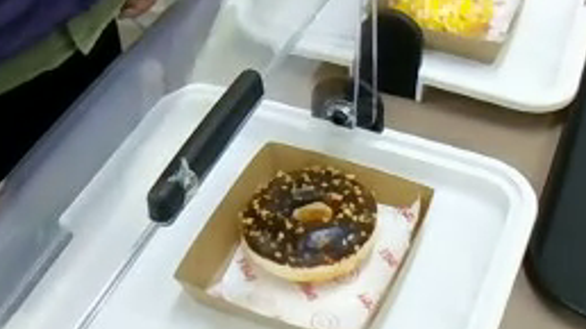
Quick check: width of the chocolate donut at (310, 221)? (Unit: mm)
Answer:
My estimate is 89 mm.
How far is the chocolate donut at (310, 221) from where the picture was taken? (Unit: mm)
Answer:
I'd estimate 543 mm.
